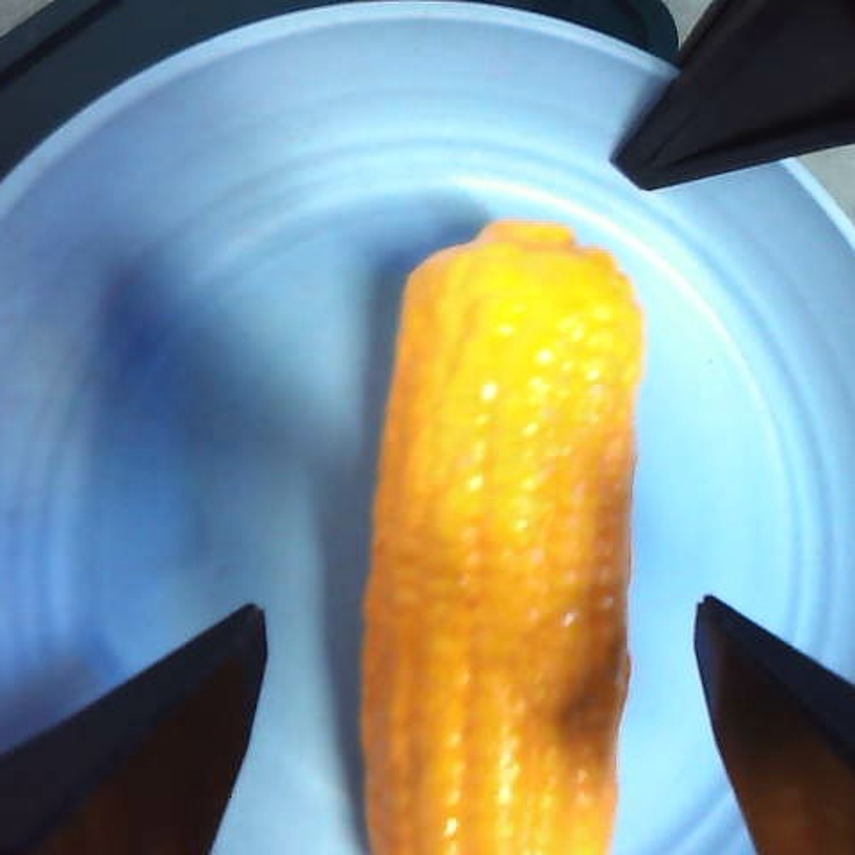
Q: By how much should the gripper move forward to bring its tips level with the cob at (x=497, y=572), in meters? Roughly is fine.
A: 0.03 m.
